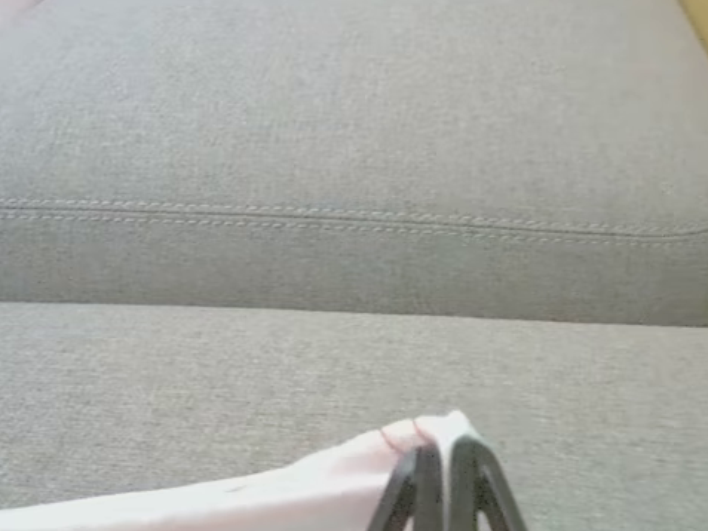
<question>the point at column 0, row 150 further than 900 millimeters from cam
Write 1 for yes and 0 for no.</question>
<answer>0</answer>
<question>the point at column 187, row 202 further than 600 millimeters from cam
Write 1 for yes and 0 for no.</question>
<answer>0</answer>
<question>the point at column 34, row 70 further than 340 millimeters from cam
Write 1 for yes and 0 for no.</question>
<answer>1</answer>
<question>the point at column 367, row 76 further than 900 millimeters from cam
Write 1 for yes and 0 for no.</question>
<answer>0</answer>
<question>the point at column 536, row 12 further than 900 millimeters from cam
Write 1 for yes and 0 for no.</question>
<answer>0</answer>
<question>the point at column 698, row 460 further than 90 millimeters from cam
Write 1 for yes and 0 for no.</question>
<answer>1</answer>
